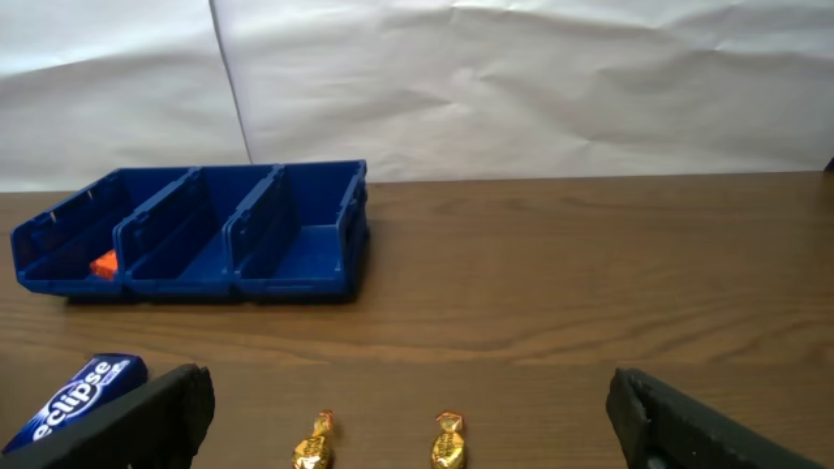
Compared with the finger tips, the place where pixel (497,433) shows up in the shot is lower.
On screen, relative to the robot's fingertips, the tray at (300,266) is higher.
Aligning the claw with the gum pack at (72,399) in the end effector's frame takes 22.6 centimeters left and 14.9 centimeters down.
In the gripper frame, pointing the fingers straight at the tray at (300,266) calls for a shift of 12.3 centimeters left and 15.8 centimeters down.
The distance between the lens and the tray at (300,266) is 43.6 centimeters.
